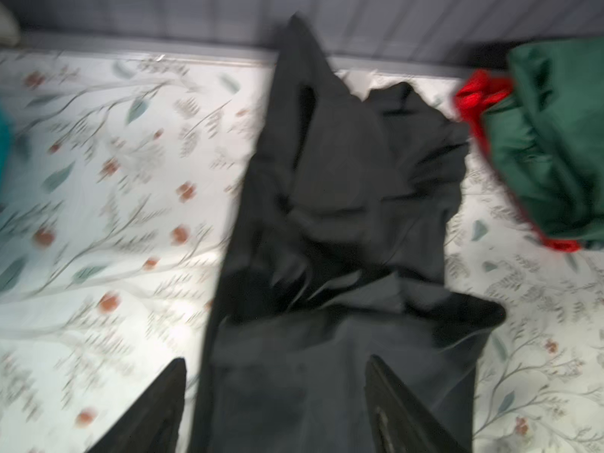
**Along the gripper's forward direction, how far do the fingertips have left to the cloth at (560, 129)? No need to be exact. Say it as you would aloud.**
Twenty-one centimetres.

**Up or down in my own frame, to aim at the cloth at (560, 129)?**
Up.

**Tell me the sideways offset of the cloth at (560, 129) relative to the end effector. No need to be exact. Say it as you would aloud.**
Right by thirty centimetres.

